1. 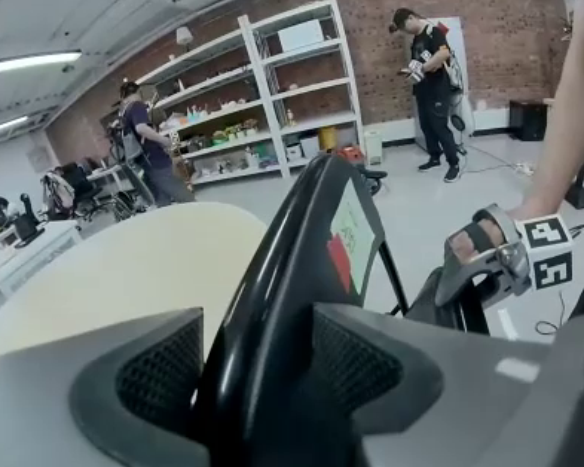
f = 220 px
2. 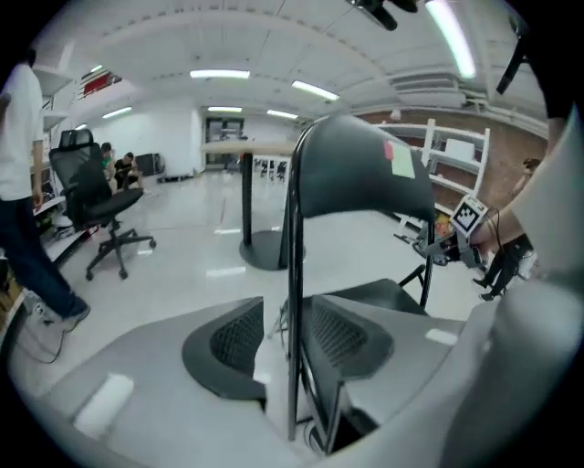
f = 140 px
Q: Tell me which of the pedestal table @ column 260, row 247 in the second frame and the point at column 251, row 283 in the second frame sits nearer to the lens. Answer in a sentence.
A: The point at column 251, row 283 in the second frame is in front.
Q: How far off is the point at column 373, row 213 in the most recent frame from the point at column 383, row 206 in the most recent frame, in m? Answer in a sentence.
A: They're about 2.9 metres apart.
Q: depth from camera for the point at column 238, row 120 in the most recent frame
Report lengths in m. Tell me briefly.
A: Around 5.4 metres.
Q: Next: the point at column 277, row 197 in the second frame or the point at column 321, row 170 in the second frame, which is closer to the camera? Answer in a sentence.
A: That would be the point at column 321, row 170 in the second frame.
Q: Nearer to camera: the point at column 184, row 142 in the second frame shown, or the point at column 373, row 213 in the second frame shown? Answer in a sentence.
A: The nearer one is the point at column 373, row 213 in the second frame shown.
